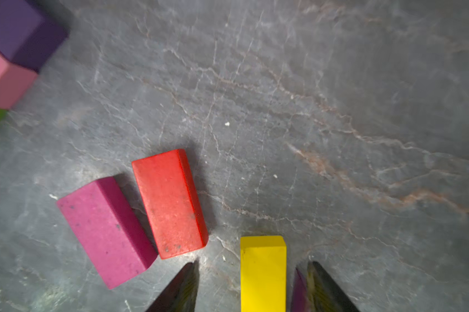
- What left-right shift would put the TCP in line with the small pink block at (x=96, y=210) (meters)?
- I'd say 0.096 meters to the left.
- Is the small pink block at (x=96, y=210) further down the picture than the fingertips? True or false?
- False.
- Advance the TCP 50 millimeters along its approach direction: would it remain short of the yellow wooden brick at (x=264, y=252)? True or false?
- false
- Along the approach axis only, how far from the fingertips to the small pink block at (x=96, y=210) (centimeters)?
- Roughly 2.6 centimeters.
